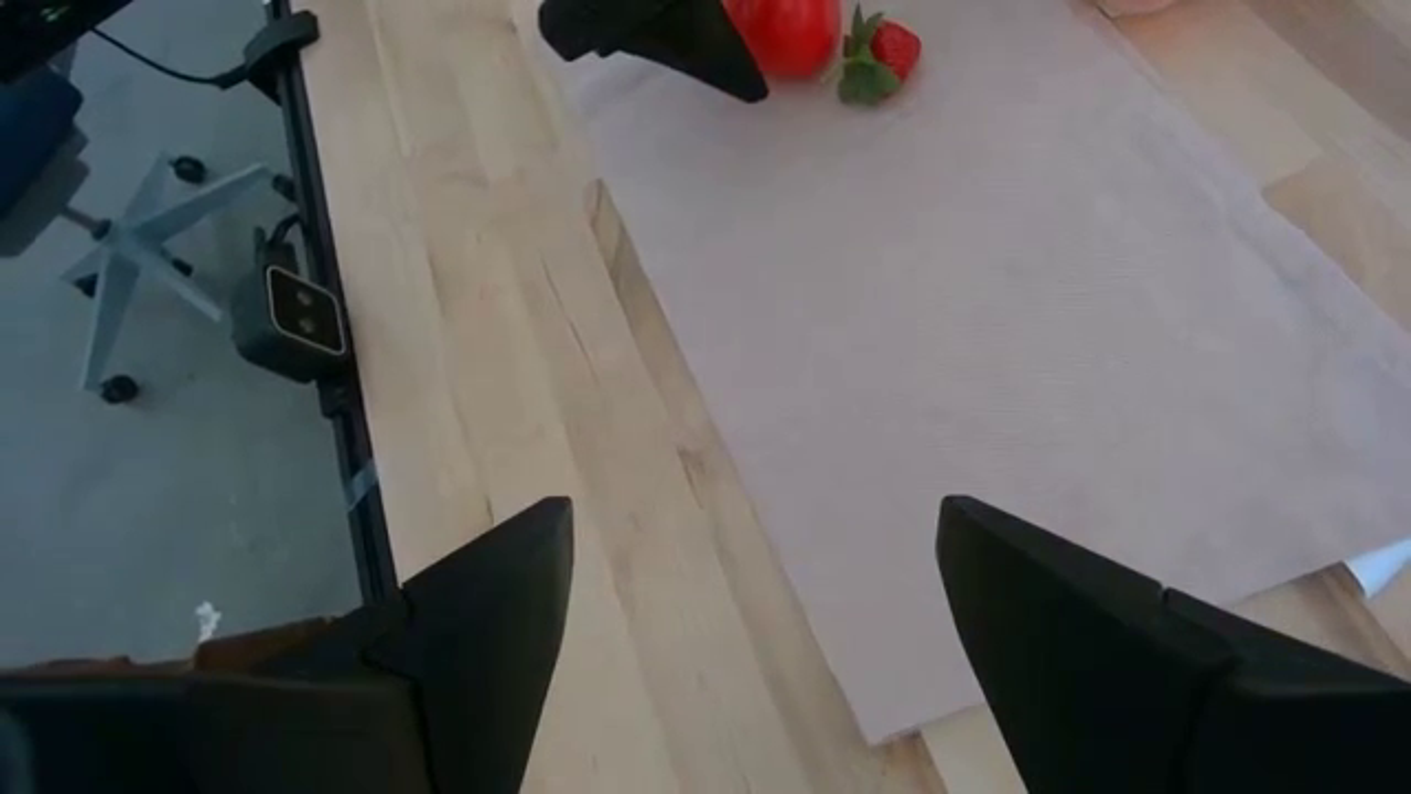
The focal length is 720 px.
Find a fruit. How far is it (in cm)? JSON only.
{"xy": [878, 45], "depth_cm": 31.5}
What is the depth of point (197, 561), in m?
1.529
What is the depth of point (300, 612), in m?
1.403
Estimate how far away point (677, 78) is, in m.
0.379
